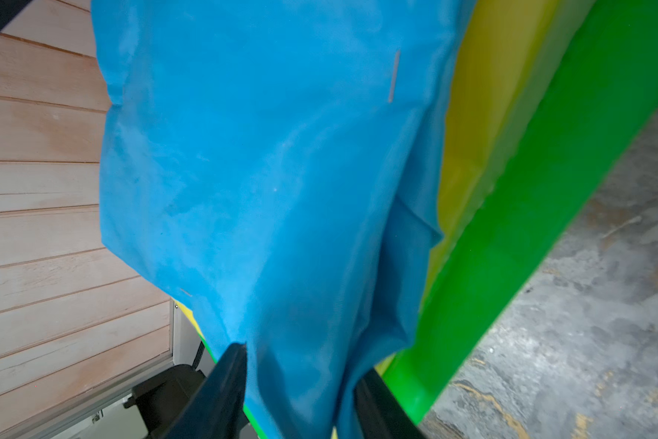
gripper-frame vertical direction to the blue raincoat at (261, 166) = up
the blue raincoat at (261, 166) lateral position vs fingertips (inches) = left by 0.7
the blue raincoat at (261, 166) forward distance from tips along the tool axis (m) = 0.039
